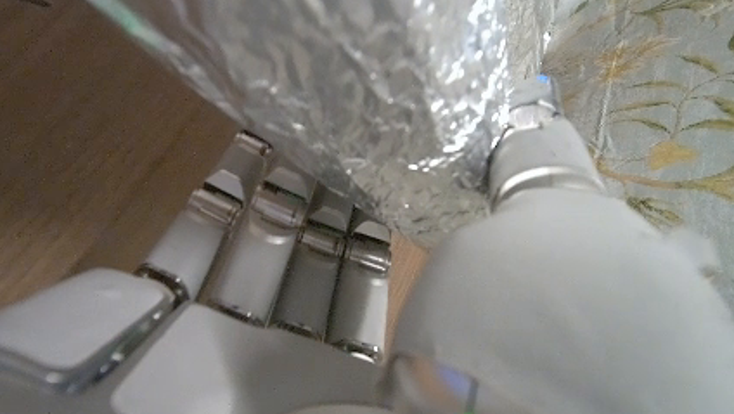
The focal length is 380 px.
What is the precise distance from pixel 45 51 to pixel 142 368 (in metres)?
0.139

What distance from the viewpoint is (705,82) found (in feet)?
1.749

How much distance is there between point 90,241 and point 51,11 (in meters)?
0.082

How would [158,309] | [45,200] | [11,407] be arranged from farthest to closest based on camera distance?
[45,200], [158,309], [11,407]

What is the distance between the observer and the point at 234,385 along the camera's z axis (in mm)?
60

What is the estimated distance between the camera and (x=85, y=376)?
0.051 metres

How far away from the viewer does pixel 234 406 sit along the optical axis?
5.7 centimetres

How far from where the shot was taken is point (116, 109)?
0.158 meters

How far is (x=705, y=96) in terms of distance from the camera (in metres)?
0.521

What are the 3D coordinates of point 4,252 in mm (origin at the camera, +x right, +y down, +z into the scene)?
(-133, 15, 125)

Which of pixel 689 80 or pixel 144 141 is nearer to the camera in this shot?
pixel 144 141

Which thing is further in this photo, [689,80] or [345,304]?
[689,80]

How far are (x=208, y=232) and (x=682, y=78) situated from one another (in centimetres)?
65.0

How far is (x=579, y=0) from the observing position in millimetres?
865

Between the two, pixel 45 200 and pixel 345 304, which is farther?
pixel 45 200

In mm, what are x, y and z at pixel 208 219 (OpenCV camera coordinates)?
(-42, 3, 98)

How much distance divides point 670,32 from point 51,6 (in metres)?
0.744

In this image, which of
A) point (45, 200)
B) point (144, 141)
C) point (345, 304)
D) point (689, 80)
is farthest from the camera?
point (689, 80)

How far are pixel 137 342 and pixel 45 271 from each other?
0.383ft

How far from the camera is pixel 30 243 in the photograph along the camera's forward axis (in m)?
0.132

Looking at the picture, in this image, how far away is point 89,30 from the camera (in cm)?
14.7

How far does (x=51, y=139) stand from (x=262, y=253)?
108 mm

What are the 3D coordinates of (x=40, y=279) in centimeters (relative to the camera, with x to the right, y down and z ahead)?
(-12.9, 2.6, 13.6)
